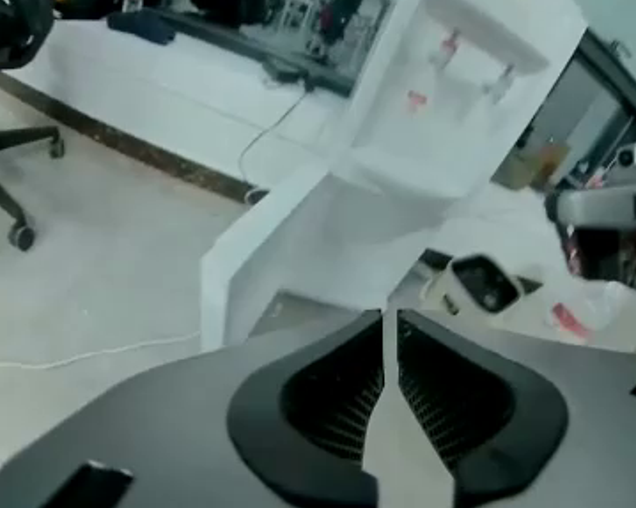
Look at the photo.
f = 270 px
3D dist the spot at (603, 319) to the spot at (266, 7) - 1650 mm
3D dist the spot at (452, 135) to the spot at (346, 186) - 223 mm
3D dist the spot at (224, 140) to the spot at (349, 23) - 618 mm
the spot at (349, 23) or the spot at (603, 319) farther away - The spot at (349, 23)
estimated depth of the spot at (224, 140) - 769 mm
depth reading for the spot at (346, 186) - 487 mm
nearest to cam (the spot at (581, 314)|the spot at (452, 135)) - The spot at (452, 135)
